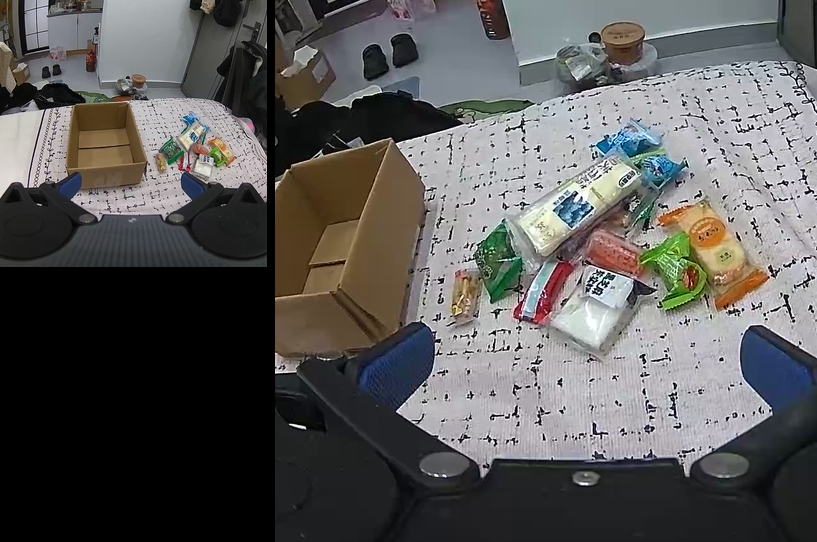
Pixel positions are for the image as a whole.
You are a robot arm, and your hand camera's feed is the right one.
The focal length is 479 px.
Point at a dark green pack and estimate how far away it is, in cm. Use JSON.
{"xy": [498, 261], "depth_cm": 41.3}
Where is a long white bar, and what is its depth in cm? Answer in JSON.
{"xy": [580, 207], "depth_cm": 42.1}
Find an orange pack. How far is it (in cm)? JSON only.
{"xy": [717, 252], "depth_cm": 37.9}
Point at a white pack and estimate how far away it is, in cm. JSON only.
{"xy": [596, 307], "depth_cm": 37.0}
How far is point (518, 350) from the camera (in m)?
0.382
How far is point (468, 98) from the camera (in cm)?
159.9
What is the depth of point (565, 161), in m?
0.536
